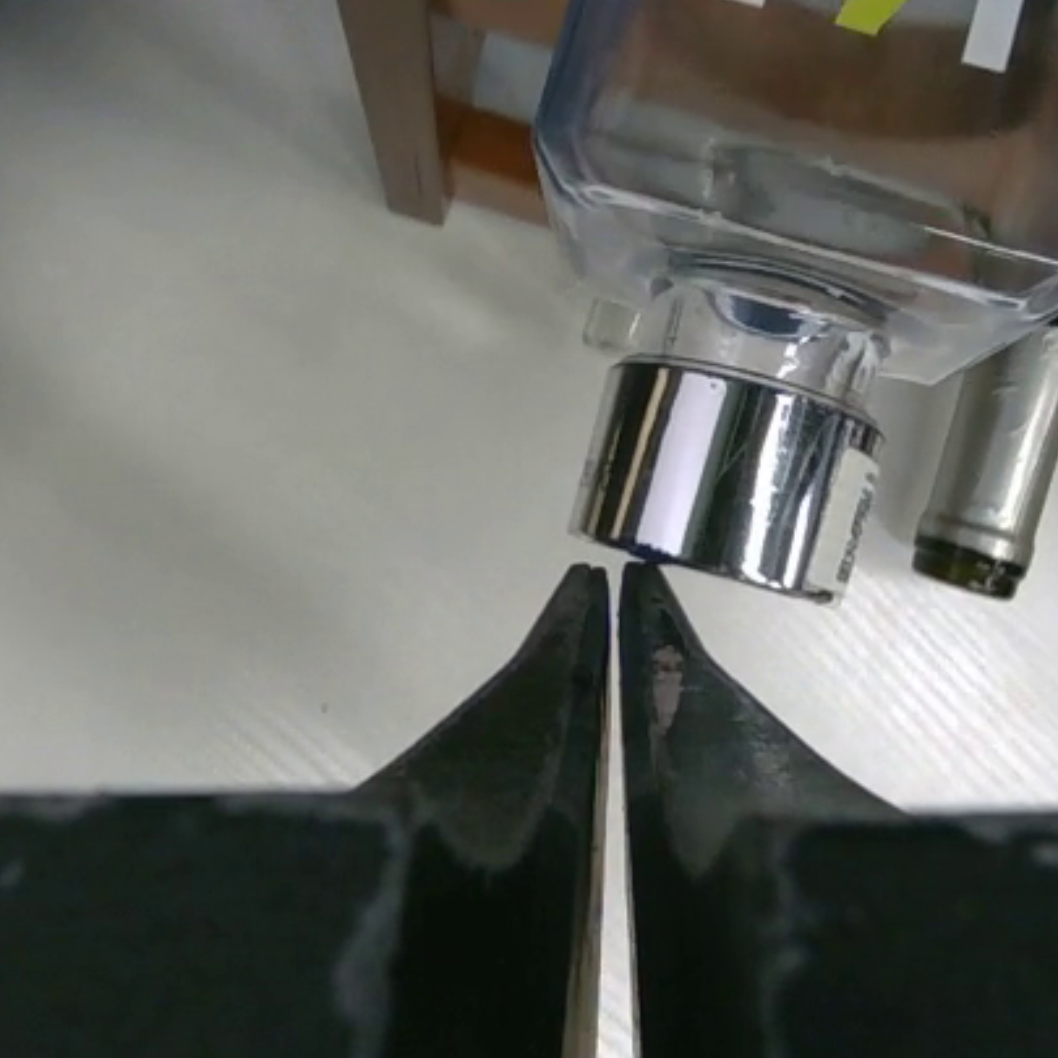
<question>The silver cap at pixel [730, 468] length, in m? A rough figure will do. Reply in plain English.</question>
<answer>0.03 metres.</answer>
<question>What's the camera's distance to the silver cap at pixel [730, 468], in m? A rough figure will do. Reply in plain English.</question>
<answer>0.12 metres.</answer>
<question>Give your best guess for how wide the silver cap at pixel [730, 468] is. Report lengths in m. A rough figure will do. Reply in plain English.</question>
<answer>Best guess: 0.02 metres.</answer>
